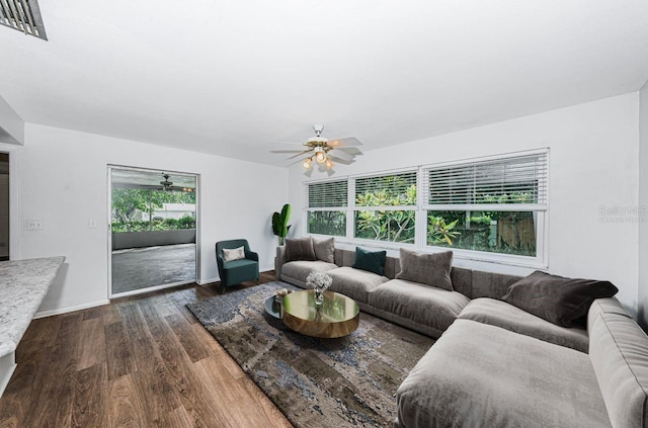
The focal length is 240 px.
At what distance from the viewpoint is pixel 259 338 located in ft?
8.42

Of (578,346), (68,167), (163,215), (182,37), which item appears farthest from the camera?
(163,215)

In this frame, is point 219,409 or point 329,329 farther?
point 329,329

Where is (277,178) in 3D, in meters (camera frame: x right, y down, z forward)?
(-1.08, -0.83, 5.74)

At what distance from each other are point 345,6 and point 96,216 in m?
4.20

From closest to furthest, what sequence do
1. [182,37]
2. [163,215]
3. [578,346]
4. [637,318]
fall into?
[182,37], [578,346], [637,318], [163,215]

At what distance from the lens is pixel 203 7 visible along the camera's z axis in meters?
1.28

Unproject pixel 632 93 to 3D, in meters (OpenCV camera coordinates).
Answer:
(2.80, -1.10, 2.22)

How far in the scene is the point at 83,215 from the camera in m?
3.41

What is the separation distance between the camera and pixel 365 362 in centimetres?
218

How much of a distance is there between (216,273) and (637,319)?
5521 millimetres

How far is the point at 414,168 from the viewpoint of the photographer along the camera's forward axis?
3787mm

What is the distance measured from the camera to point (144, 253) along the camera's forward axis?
7328 millimetres

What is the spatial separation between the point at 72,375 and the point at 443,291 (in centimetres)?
361

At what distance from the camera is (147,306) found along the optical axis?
3465 mm

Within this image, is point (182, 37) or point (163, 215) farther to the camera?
point (163, 215)

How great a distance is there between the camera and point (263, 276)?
5047mm

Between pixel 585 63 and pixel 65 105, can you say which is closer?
pixel 585 63

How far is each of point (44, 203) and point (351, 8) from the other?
4.29 m

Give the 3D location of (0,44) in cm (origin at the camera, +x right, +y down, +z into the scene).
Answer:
(-207, -109, 156)

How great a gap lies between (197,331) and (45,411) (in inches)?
47.3

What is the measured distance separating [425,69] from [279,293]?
2728mm

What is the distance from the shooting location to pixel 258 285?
4293 mm
